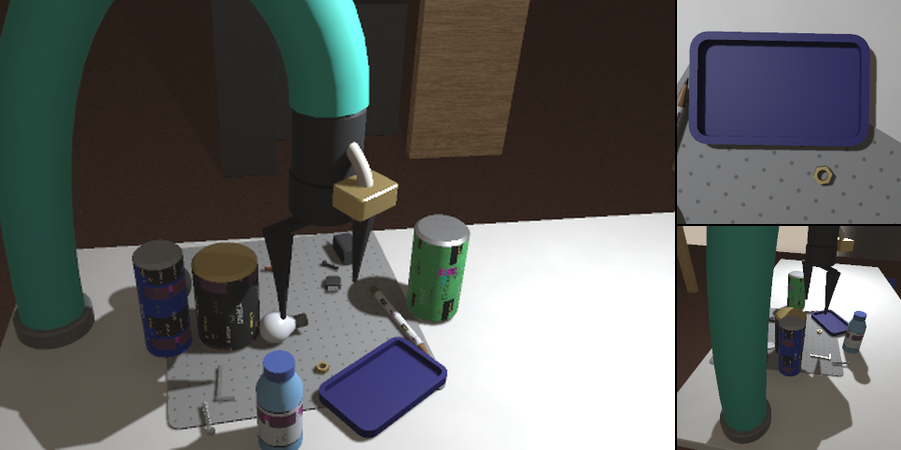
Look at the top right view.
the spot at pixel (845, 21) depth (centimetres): 23.3
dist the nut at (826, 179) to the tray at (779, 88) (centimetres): 7.9
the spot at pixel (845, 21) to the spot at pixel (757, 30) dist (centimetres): 6.9
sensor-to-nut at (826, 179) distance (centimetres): 21.7
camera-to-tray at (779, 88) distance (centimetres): 22.6
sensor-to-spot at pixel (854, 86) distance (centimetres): 22.3
